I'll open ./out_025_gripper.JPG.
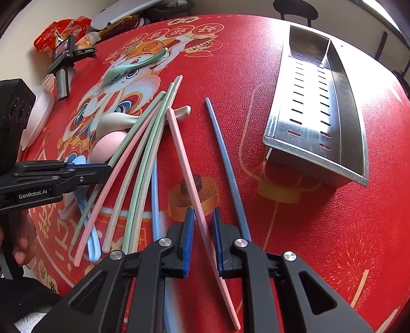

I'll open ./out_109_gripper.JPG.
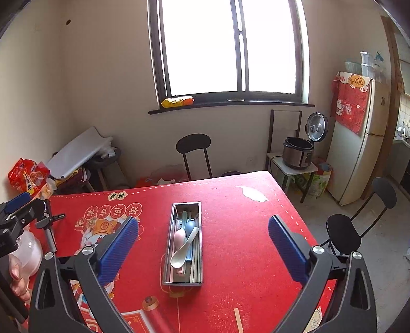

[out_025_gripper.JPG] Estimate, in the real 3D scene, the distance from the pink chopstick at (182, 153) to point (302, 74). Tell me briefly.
Approximately 20.4 centimeters.
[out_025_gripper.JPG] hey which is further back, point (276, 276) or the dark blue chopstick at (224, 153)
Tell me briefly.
Probably the dark blue chopstick at (224, 153).
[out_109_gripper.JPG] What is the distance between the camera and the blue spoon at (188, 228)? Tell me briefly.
Depth: 46.6 centimeters.
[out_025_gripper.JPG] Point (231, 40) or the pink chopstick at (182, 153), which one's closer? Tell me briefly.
Going with the pink chopstick at (182, 153).
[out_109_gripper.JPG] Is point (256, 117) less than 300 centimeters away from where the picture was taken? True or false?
True
